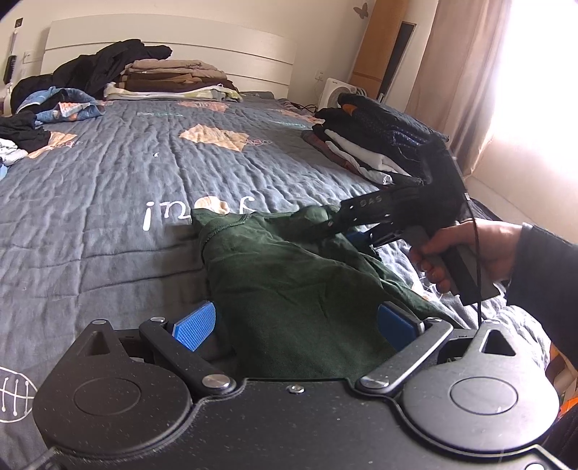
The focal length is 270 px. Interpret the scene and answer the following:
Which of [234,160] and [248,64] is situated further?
[248,64]

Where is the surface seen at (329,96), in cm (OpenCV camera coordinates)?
(23.7, -99.4, 168.7)

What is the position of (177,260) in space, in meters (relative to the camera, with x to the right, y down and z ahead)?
(-0.139, 0.025, 0.296)

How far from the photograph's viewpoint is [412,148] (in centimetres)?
66.4

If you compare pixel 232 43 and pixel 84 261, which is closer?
pixel 84 261

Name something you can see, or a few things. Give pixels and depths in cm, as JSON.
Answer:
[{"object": "grey quilt", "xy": [108, 180], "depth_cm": 38.3}, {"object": "dark green garment", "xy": [289, 282], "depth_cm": 24.2}]

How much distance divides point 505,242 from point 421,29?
2034 mm

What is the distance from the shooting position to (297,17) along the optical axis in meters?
1.459

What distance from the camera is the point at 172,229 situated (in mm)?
338

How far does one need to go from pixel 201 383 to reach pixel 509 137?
65.16 inches

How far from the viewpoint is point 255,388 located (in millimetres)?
61

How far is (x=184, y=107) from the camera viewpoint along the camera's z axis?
972mm

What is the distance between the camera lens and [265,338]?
20.0 centimetres

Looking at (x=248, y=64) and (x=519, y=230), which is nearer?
(x=519, y=230)

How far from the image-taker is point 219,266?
248 mm

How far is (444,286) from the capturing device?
9.98 inches

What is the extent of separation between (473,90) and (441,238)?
1.503m

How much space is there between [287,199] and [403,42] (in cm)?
193.6
